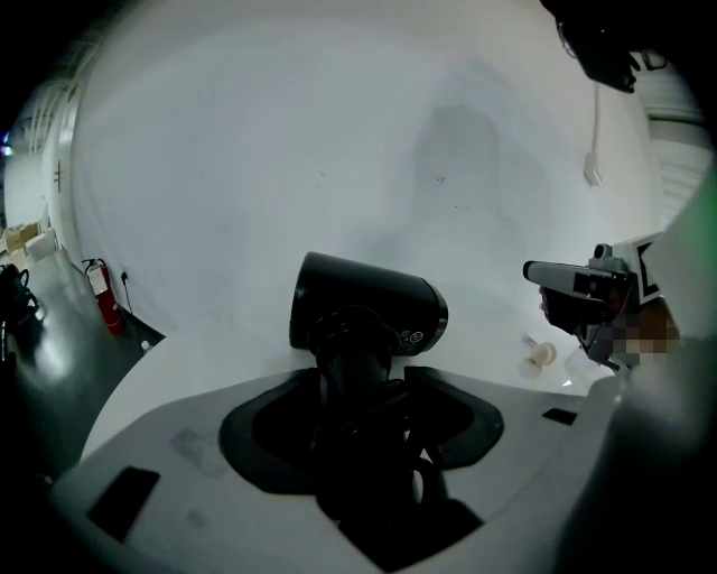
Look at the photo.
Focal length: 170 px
Pixel [310, 131] is less than 10 cm from camera, true? Answer in JSON. Answer: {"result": false}
how far is pixel [253, 297] from pixel [224, 188] in real life
(in centimeters) Roughly is fine. Answer in JSON. Answer: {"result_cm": 21}
Find the real distance, not the image one, between pixel [222, 201] and pixel [268, 213]. (in centimeters) Roughly is fine. Answer in JSON. Answer: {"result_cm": 10}
quick q: pixel [224, 188] under 57 cm from the cam? Answer in JSON. Answer: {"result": true}
What's the distance from my viewpoint to pixel [222, 201]? (in centimeters) Roughly is fine. Answer in JSON. Answer: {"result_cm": 23}
distance camera pixel [226, 214]
(in centimeters) Roughly is fine. Answer in JSON. Answer: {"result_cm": 23}
Please tell me the depth of pixel [268, 213] as seen from the camera. (in centimeters) Roughly is fine. Answer in JSON. Answer: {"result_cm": 24}
Between pixel [253, 297] and pixel [452, 269], which is nearer the lens? Answer in JSON. Answer: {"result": "pixel [253, 297]"}
